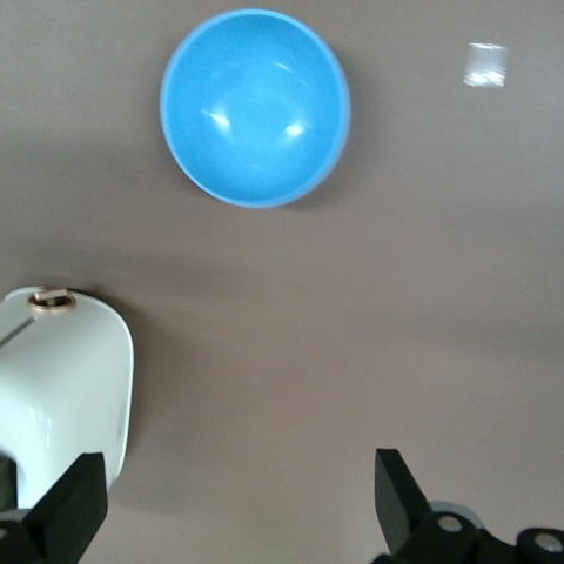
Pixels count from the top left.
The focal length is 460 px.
Q1. How much space is there between your fingertips and the blue bowl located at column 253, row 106?
A. 0.121 m
B. 0.188 m
C. 0.294 m
D. 0.460 m
A1. C

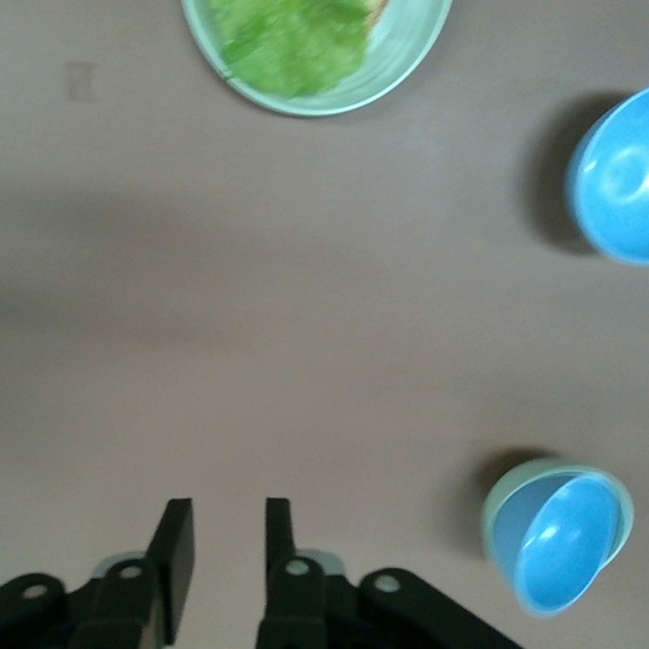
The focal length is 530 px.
Q2. How much space is there between your fingertips and the green bowl located at column 496, row 503?
A. 3.901 m
B. 0.405 m
C. 1.833 m
D. 0.862 m
A2. B

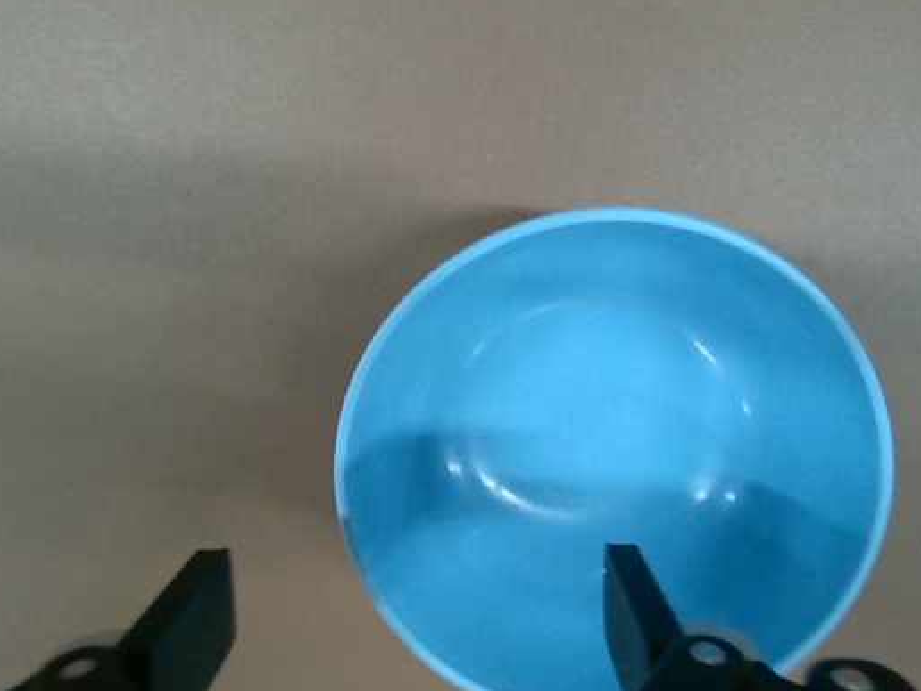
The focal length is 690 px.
Q3. How much space is there between your fingertips and the bowl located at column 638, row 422?
A. 0.043 m
B. 0.083 m
A3. B

